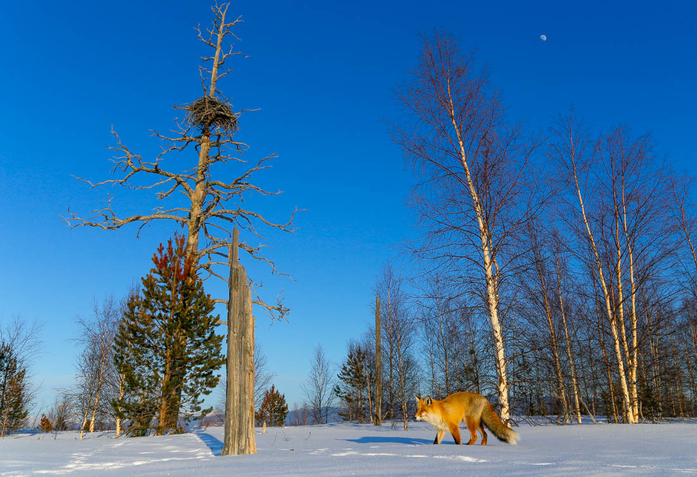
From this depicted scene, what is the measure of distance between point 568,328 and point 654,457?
20.1 metres

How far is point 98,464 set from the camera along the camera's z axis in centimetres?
531

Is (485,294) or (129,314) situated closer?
(485,294)

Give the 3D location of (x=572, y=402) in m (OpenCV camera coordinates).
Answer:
(16.60, 12.14, 30.34)

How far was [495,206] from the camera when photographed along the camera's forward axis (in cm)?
982

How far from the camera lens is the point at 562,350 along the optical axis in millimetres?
22391

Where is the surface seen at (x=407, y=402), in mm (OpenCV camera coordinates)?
(5340, 14762, 36906)

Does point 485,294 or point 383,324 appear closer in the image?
point 485,294

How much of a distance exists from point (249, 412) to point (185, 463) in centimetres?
160

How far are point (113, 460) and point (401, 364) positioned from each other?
2537 cm

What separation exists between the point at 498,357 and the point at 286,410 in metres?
35.8

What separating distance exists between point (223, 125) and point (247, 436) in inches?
517

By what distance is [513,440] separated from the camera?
5652mm

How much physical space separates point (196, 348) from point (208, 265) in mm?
3241

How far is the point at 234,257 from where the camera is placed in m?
7.43

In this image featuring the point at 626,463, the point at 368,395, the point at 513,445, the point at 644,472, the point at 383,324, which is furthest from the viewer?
the point at 368,395

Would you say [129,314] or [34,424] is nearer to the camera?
[129,314]

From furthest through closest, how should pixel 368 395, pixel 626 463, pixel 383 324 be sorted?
pixel 368 395
pixel 383 324
pixel 626 463

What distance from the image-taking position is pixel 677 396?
88.8ft

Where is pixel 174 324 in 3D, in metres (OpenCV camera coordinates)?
(-5.72, 2.85, 13.48)

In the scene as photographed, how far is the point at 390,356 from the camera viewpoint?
2941 cm

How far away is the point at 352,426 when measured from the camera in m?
21.6

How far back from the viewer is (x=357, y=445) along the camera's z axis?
22.6ft
